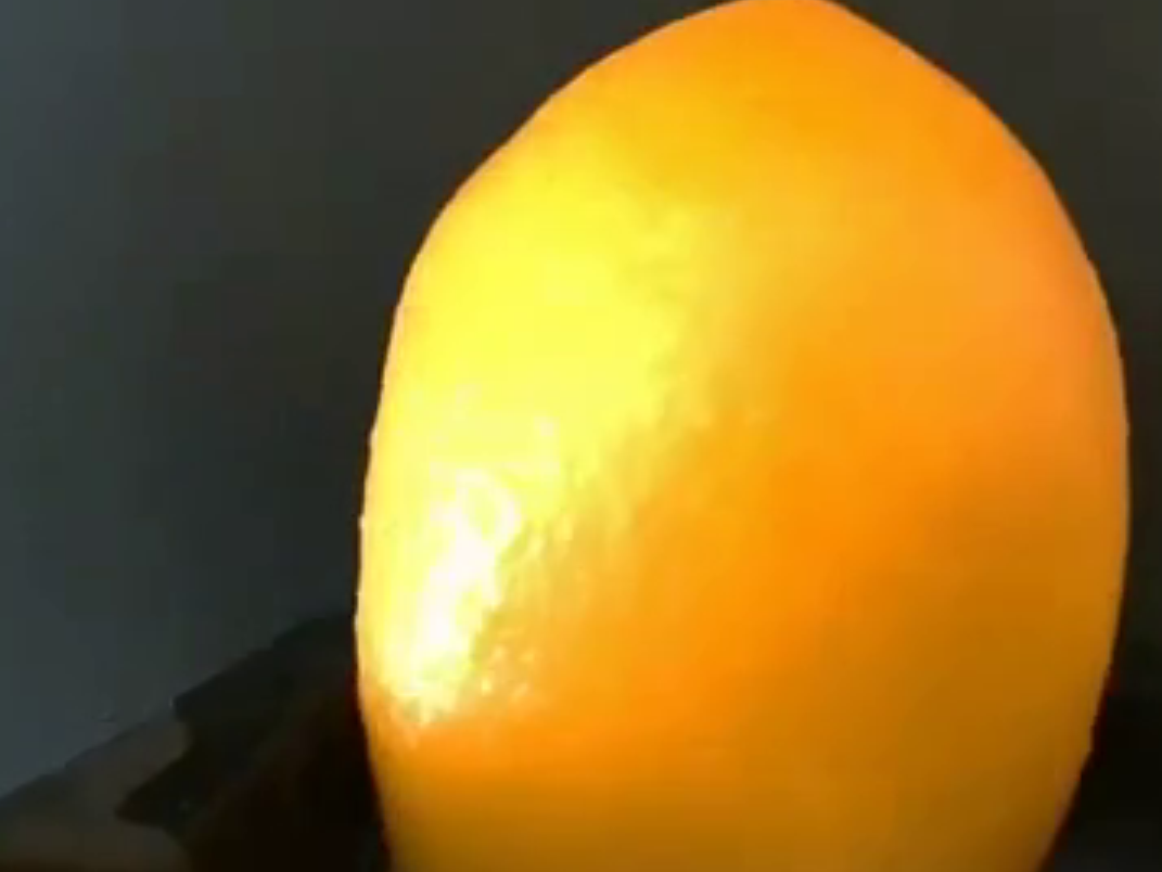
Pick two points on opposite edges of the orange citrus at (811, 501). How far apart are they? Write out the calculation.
Physical span ~ 5.3 cm
Edges: (366, 501), (1127, 501)
Span in pixels = 1127 - 366 = 761 px
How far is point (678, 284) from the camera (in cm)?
6.5
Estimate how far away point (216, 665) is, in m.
0.117
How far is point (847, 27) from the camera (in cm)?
7.7
